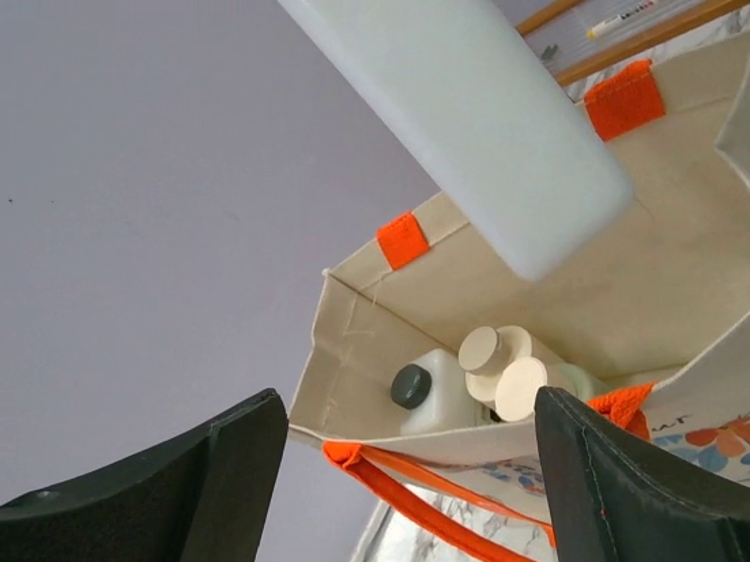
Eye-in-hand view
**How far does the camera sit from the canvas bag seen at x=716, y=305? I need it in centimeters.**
The depth is 38.6 cm.

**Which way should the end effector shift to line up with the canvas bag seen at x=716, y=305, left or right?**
Right, I think.

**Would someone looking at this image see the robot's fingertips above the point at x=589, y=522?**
Yes.

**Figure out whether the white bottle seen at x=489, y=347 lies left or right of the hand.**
Pretty sure it's right.

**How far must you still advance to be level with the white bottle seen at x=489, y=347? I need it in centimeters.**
Approximately 17.5 cm.

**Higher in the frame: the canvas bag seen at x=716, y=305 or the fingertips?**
The canvas bag seen at x=716, y=305 is higher in the frame.

